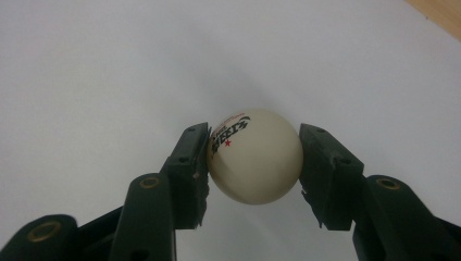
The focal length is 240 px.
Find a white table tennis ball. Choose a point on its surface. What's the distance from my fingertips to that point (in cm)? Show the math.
Where the fingertips would meet: pixel (248, 144), depth ~ 11.2 cm
White table tennis ball: pixel (239, 149), depth ~ 8.6 cm
Ahead = object depth - fingertip depth = 8.6 - 11.2 = -2.6 cm
Right of the fingertips ~ -0.5 cm
Down from the fingertips ~ 0.0 cm
Total distance = sqrt(ahead**2 + right**2 + down**2) = sqrt((-2.6)**2 + (-0.5)**2 + 0.0**2) = 2.6 cm
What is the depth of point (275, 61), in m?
0.229
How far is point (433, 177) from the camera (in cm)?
21.8
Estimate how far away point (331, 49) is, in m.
0.239
